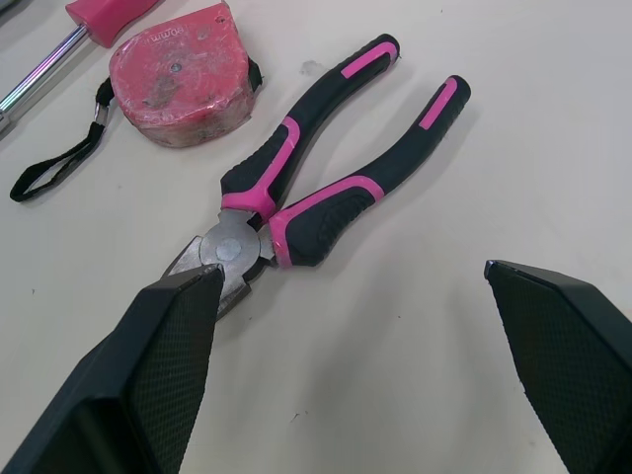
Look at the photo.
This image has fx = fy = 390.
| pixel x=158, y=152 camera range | 17.5 centimetres |
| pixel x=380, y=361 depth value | 13.4 centimetres |
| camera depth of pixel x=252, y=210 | 14.0 centimetres |
